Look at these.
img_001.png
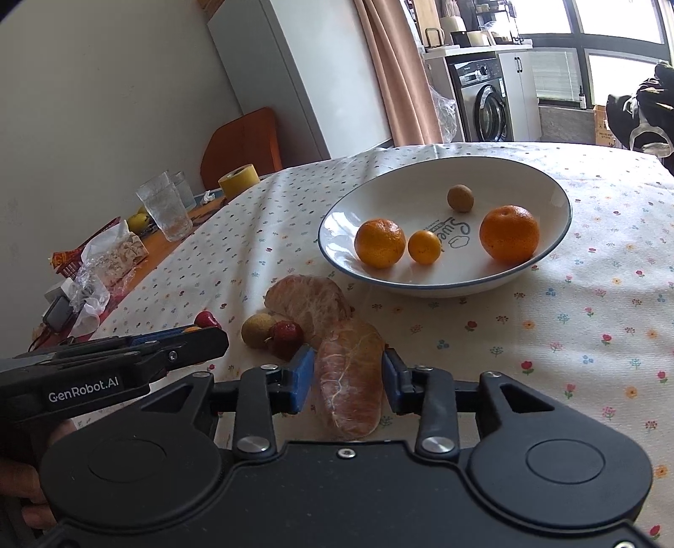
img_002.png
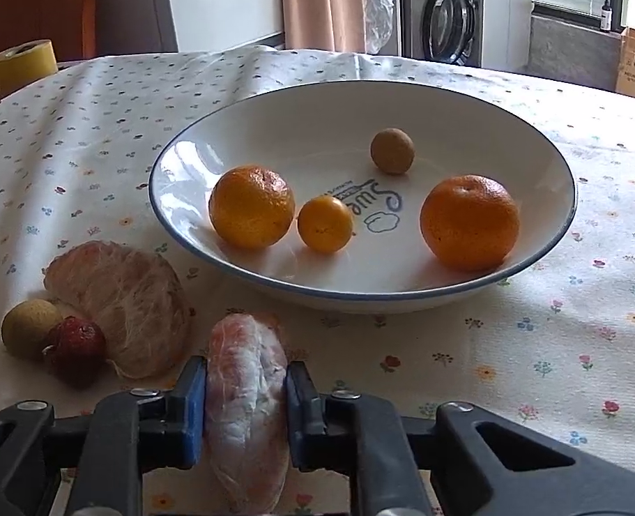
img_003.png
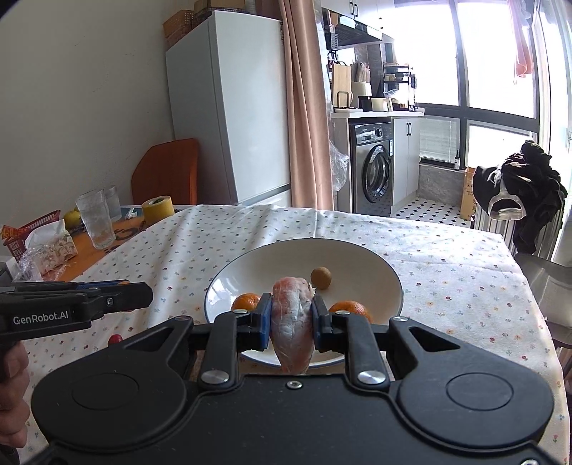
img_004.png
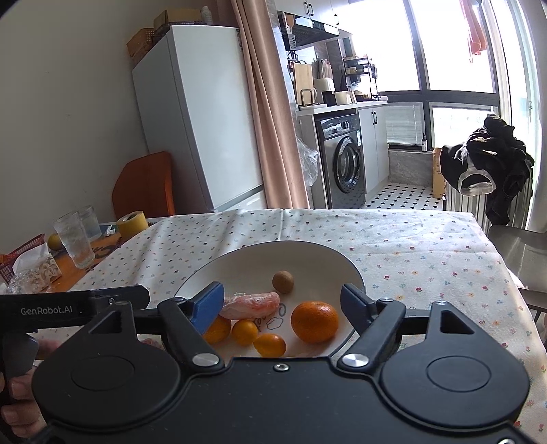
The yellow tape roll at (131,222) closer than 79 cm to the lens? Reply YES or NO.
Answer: YES
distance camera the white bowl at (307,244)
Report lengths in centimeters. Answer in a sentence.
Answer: From the lens, the white bowl at (307,244) is about 32.2 cm away.
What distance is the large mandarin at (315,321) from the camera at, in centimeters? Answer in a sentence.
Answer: In camera coordinates, the large mandarin at (315,321) has a depth of 20.5 cm.
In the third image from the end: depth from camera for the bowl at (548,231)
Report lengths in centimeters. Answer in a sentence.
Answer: The estimated depth of the bowl at (548,231) from the camera is 19.9 cm.
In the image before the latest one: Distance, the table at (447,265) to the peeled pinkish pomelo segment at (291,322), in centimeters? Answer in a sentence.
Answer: The Euclidean distance from the table at (447,265) to the peeled pinkish pomelo segment at (291,322) measures 31.0 cm.
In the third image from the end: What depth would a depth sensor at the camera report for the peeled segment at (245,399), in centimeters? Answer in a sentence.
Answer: The peeled segment at (245,399) lies at roughly 11.5 cm from the camera.
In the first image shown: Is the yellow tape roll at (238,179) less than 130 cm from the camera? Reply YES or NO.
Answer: YES
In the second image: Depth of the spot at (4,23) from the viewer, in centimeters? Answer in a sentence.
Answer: The distance from the camera to the spot at (4,23) is 101.9 cm.
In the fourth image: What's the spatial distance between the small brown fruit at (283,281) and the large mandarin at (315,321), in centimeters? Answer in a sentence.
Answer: Measured point to point, the small brown fruit at (283,281) and the large mandarin at (315,321) are 8.8 cm apart.
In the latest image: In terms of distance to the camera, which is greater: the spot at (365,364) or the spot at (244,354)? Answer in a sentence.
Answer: For the spot at (365,364) versus the spot at (244,354), the deeper object is the spot at (244,354).
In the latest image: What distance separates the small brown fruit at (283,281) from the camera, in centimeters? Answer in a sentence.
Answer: The distance between the lens and the small brown fruit at (283,281) is 28.7 cm.
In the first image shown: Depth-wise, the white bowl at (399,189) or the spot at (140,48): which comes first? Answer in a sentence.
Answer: For the white bowl at (399,189) versus the spot at (140,48), closer to the camera is the white bowl at (399,189).
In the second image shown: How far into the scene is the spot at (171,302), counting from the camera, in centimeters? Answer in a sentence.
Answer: The estimated depth of the spot at (171,302) from the camera is 19.8 cm.
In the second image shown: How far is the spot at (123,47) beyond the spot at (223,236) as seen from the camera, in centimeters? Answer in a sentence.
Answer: The depth offset of the spot at (123,47) relative to the spot at (223,236) is 83.8 cm.
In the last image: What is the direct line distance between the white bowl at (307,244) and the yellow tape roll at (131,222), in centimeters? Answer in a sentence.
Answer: distance from the white bowl at (307,244) to the yellow tape roll at (131,222) is roughly 46.2 cm
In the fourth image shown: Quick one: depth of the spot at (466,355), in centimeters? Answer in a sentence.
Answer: The depth of the spot at (466,355) is 4.8 cm.
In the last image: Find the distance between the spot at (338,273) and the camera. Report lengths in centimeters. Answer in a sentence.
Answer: The depth of the spot at (338,273) is 27.5 cm.
